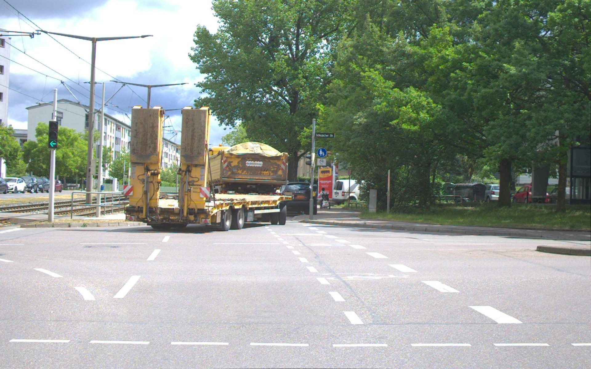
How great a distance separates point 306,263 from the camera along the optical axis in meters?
18.6

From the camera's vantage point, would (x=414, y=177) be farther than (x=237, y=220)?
Yes

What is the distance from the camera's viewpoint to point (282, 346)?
9.16 meters

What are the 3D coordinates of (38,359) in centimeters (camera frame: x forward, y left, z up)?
(832, 201, -141)

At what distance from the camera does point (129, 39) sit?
60933mm

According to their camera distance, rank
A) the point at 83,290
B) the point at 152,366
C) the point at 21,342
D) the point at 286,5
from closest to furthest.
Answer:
the point at 152,366, the point at 21,342, the point at 83,290, the point at 286,5

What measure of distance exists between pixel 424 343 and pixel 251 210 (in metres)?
23.4

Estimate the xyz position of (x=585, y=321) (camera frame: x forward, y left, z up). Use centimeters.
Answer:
(1099, -305, -146)

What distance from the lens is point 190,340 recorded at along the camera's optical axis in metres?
9.42

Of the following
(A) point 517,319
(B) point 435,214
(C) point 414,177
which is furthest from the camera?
(C) point 414,177

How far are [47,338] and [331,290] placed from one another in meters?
5.14

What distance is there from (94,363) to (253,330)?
2227 mm

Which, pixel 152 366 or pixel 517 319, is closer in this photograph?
pixel 152 366

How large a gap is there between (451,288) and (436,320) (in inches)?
121

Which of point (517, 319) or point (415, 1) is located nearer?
point (517, 319)

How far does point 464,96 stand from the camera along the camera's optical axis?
41200 mm

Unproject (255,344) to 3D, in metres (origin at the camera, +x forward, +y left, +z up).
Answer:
(9.41, 0.34, -1.46)

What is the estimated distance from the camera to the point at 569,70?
115ft

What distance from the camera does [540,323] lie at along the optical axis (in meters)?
10.8

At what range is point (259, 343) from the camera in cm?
937

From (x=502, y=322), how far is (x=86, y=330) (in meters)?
4.21

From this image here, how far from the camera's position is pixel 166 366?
8.26 metres

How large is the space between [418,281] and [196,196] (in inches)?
580
